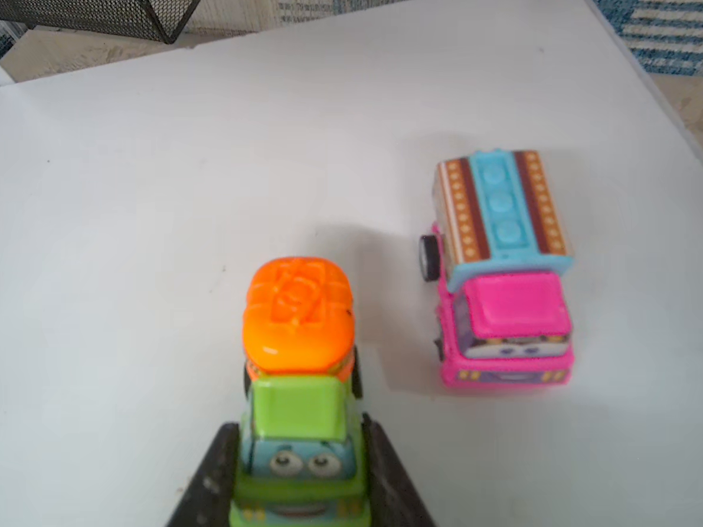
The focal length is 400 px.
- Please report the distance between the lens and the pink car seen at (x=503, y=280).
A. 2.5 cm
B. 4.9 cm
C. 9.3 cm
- C. 9.3 cm
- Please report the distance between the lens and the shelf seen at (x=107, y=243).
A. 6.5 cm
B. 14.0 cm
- B. 14.0 cm
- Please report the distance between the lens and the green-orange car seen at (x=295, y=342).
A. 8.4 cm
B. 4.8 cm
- A. 8.4 cm
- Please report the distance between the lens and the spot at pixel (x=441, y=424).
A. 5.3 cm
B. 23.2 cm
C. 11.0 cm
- C. 11.0 cm
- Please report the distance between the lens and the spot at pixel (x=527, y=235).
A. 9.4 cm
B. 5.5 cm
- A. 9.4 cm
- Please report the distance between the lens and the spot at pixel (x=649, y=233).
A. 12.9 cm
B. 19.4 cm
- A. 12.9 cm
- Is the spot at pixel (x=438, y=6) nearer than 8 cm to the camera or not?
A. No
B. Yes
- A. No
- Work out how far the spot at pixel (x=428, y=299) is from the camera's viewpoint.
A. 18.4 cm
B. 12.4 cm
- B. 12.4 cm
